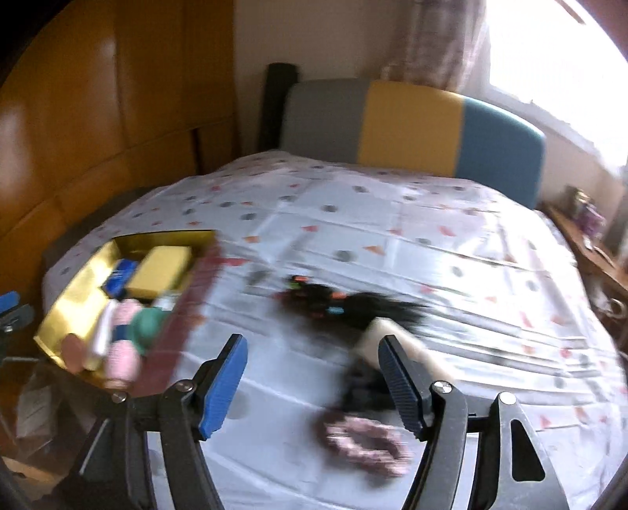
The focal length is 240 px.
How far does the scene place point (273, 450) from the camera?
17.3 centimetres

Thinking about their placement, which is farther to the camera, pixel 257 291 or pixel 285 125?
pixel 285 125

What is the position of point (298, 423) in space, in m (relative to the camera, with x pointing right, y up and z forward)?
(-0.013, -0.141, 0.195)

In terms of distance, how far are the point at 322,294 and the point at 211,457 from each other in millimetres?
212

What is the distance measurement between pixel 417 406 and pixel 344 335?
211mm

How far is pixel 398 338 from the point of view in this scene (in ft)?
0.73

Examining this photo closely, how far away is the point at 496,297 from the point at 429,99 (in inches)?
30.24

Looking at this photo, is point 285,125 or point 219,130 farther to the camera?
point 219,130

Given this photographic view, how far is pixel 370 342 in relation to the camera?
229 mm

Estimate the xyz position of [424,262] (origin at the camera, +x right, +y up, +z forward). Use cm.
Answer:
(19.1, 2.0, 38.1)

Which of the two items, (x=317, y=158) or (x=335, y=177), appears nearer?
(x=335, y=177)

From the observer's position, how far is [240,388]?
0.706ft

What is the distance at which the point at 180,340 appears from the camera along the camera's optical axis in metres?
0.24

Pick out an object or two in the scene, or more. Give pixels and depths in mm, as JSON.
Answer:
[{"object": "dark scrunchie", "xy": [361, 388], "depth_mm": 206}, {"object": "beige block", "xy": [415, 348], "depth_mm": 213}, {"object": "pink scrunchie", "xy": [365, 438], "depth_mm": 180}]

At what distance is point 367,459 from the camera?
16.0 cm

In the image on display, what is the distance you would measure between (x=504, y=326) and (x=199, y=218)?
61.9 centimetres

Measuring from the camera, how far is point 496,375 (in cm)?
22.0

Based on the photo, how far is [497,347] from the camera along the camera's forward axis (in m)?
0.25
